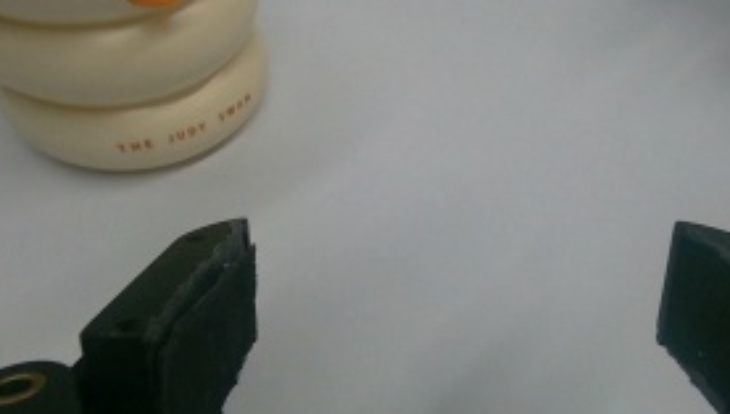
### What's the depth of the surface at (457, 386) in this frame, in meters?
Estimated at 0.182 meters.

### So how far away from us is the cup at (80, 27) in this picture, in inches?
The camera is 7.0 inches from the cup at (80, 27).

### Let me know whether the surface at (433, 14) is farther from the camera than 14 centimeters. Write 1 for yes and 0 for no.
1

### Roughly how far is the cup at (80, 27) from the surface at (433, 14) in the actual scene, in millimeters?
I get 185 millimeters.

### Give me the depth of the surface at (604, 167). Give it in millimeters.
243 millimeters or so.

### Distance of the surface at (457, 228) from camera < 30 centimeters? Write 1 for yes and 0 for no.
1

